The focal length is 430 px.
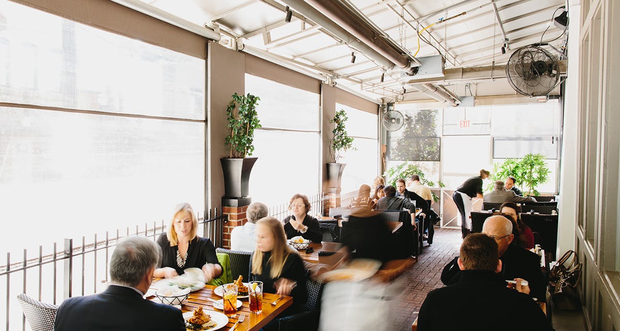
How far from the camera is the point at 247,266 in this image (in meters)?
3.60

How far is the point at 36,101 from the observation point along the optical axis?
3.30m

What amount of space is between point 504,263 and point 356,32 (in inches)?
95.6

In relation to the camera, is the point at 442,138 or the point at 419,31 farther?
the point at 442,138

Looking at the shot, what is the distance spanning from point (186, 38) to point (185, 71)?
35 cm

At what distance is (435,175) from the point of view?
11.5 metres

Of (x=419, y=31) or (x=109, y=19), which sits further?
(x=419, y=31)

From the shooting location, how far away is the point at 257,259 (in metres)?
3.24

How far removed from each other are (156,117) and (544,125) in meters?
9.31

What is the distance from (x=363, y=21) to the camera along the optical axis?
166 inches

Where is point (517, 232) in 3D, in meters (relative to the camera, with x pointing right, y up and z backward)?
(1.87, -0.60, -3.87)

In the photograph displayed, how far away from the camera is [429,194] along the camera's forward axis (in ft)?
29.9

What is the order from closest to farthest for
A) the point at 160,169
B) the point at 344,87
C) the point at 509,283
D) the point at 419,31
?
the point at 509,283, the point at 160,169, the point at 419,31, the point at 344,87

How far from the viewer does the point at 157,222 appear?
4492mm

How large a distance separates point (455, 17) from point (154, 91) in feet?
12.5

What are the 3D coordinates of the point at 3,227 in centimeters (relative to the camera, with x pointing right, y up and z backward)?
(-222, -45, -311)

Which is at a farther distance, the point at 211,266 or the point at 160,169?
the point at 160,169

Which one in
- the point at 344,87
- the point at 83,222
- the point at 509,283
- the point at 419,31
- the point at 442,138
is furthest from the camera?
the point at 442,138

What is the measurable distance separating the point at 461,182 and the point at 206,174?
8.05 m

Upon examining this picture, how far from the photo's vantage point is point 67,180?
11.7 ft

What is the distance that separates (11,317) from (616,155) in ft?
13.4

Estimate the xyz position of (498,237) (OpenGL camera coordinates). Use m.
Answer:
(1.44, -0.55, -3.29)

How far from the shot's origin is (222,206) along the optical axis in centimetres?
529
